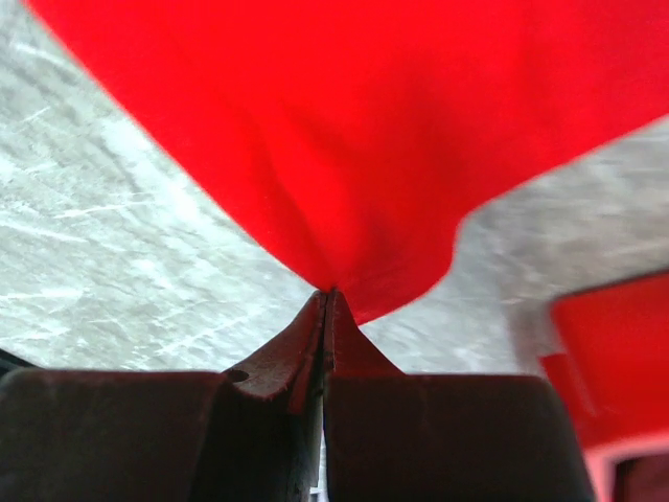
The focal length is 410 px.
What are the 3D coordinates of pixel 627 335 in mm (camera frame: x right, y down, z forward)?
(128, 39, 182)

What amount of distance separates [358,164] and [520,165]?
6.0 cm

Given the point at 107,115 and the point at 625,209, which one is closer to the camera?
the point at 107,115

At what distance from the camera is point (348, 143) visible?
0.144m

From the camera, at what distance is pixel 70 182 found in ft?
0.518

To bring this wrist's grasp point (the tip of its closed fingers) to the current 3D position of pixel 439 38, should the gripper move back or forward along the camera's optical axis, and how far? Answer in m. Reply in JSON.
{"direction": "back", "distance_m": 0.029}

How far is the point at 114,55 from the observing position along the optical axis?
0.401 ft

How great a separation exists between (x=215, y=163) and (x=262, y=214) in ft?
0.089

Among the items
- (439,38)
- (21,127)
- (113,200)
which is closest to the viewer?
(439,38)

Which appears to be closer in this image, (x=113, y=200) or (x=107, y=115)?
(x=107, y=115)

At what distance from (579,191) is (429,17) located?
3.78 inches

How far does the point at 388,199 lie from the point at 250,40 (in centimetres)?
7.3

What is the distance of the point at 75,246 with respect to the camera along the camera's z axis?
0.598 feet

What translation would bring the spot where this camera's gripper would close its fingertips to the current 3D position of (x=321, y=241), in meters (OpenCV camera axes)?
(-0.003, -0.022, 0.020)

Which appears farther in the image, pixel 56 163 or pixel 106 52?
pixel 56 163

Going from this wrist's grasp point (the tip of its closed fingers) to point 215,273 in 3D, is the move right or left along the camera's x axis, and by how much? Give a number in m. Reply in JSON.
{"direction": "left", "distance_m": 0.055}

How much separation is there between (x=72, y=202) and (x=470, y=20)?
0.161 meters

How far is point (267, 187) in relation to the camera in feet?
0.505

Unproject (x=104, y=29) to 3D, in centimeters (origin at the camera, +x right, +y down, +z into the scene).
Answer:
(-6.9, -6.3, 11.7)

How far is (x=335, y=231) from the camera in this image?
0.166 metres

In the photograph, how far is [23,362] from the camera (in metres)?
0.253

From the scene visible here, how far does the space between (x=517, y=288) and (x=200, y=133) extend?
0.164 meters

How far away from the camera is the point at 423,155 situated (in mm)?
149

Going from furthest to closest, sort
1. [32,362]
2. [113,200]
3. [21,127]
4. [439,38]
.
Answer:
1. [32,362]
2. [113,200]
3. [21,127]
4. [439,38]

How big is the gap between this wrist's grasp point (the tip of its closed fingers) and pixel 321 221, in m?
0.033

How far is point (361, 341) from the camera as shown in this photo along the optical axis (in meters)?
0.097

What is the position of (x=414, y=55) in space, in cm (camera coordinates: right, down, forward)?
(2.2, -5.9, 12.4)
